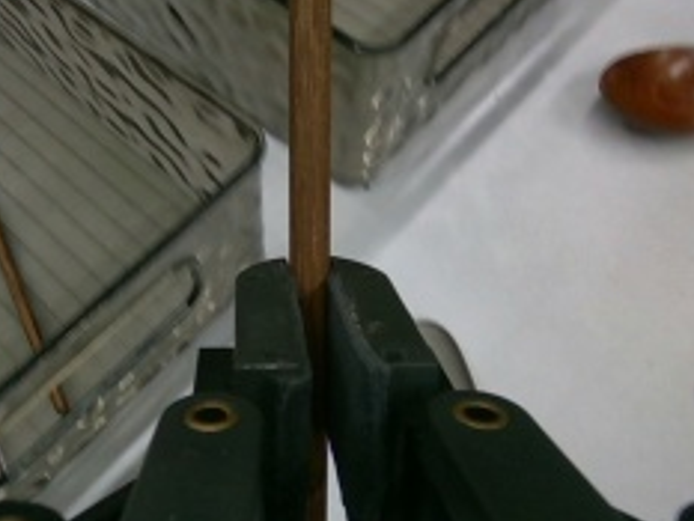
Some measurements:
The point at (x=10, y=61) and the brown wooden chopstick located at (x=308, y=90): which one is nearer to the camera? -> the brown wooden chopstick located at (x=308, y=90)
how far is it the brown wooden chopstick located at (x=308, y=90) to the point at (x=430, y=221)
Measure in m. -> 0.169 m
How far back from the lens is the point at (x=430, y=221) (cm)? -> 25.4 cm
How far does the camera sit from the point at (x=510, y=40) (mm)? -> 294 mm
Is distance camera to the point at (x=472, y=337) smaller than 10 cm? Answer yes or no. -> no
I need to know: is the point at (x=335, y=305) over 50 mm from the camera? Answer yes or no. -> yes
